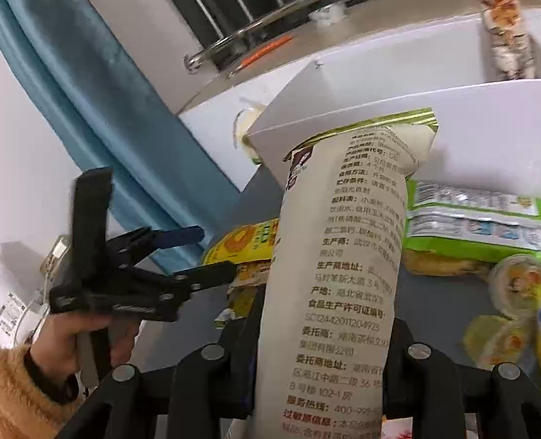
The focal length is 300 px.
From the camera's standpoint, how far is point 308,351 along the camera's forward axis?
74 millimetres

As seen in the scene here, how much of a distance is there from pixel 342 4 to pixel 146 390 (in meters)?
0.796

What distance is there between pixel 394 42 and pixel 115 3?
2.435ft

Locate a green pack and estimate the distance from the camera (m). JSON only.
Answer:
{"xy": [482, 221], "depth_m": 0.180}

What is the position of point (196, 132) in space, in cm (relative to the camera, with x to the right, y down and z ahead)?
(-18.9, -21.3, 71.9)

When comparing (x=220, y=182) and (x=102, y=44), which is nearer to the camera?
(x=102, y=44)

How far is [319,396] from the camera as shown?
66mm

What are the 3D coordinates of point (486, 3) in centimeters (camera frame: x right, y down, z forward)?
(18.8, -20.2, 17.0)

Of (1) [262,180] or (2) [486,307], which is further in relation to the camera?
(1) [262,180]

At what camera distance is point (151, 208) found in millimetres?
731

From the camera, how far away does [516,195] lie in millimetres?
185

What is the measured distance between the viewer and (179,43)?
30.60 inches

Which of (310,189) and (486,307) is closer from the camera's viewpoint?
(310,189)

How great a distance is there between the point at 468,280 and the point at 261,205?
0.288m

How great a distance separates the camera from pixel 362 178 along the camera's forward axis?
9.5cm

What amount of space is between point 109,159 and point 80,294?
54.4cm

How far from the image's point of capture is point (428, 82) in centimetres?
33.5

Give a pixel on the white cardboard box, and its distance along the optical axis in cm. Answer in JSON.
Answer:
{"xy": [491, 132], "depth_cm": 17.0}

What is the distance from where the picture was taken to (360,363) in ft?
0.229

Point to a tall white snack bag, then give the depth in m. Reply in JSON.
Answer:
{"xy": [343, 251], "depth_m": 0.086}
